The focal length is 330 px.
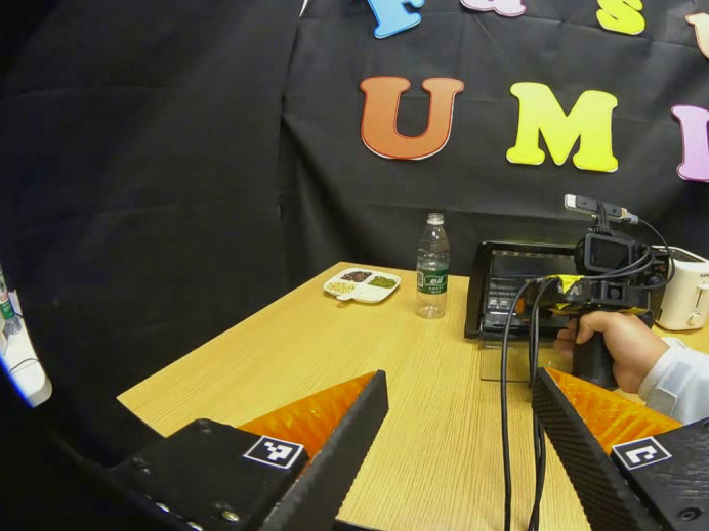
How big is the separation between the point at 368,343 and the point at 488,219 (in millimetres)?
537

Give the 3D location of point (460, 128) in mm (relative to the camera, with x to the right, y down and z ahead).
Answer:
(274, -435, 800)

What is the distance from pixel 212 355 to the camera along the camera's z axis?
474 mm

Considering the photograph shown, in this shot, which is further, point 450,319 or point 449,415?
point 450,319

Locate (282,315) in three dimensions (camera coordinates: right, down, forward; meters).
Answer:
(-0.143, 0.108, 0.617)

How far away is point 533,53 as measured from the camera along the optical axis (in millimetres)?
660

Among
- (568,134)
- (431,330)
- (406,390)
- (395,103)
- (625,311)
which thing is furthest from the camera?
(395,103)

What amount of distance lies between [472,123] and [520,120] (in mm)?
140

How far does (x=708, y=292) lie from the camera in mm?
323

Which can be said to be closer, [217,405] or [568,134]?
[217,405]

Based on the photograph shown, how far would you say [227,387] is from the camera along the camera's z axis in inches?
15.78

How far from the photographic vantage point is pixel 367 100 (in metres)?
0.86

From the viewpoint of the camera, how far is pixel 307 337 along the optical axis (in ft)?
1.79

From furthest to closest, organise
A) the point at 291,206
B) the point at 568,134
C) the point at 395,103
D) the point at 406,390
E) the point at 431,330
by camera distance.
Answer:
the point at 291,206 → the point at 395,103 → the point at 568,134 → the point at 431,330 → the point at 406,390

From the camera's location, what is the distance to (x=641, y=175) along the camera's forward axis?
0.61 metres

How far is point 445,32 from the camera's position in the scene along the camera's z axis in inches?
28.82

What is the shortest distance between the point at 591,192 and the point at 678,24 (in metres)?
0.86

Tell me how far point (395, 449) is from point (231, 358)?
0.962ft

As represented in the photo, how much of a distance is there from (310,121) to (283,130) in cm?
9.6

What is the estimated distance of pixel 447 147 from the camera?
32.46 inches

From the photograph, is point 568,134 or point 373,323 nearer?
point 373,323

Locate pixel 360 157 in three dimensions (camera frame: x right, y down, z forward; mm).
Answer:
(2, -352, 906)

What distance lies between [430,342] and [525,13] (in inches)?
43.12
